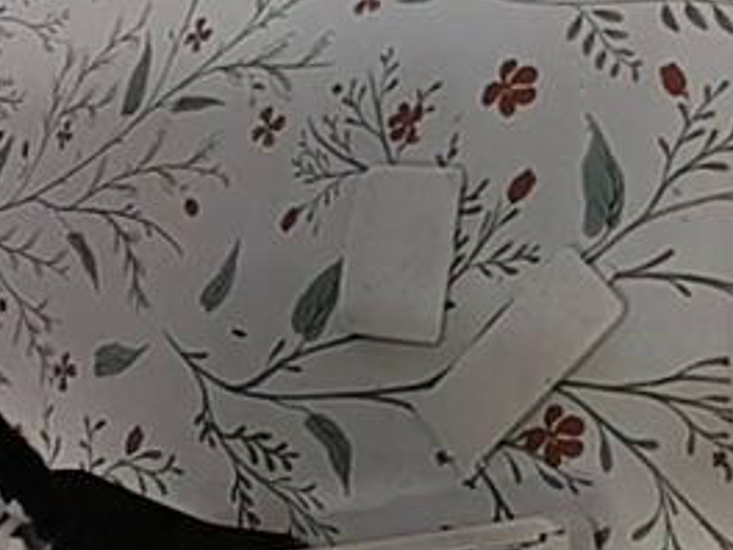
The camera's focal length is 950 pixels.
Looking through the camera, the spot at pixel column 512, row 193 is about 25 cm away.
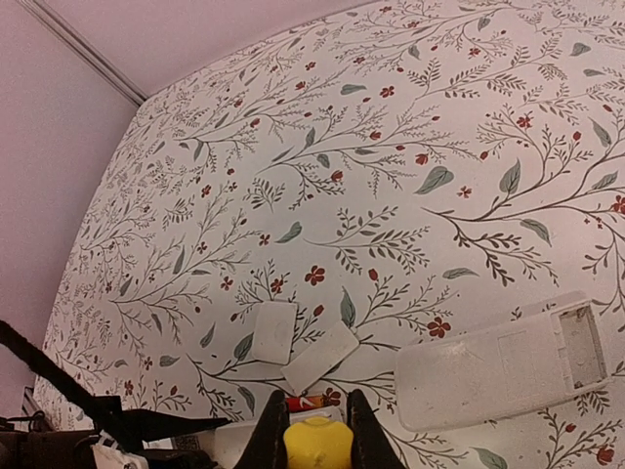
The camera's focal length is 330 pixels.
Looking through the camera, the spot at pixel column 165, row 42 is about 57 cm away.
